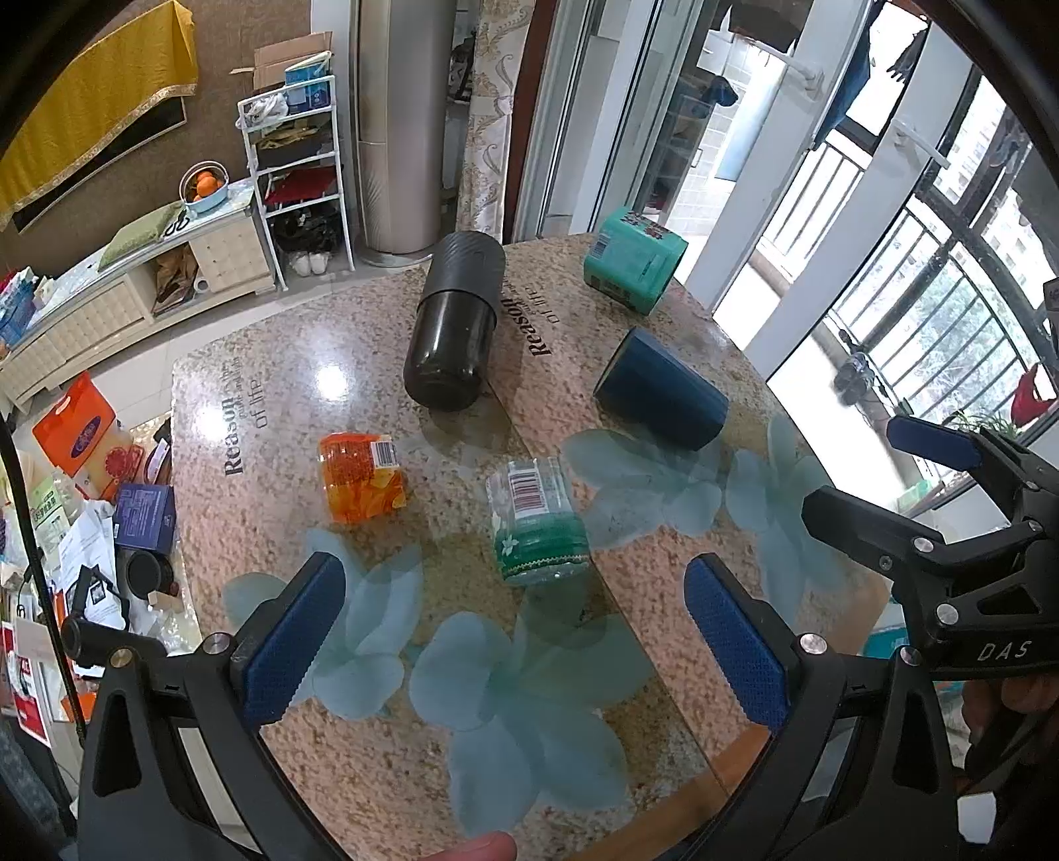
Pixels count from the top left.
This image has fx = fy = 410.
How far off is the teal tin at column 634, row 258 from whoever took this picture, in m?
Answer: 0.391 m
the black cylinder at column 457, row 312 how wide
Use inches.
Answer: 2.7 in
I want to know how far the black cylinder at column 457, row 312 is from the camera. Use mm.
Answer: 323 mm
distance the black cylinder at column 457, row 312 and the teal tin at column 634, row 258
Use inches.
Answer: 8.1 in
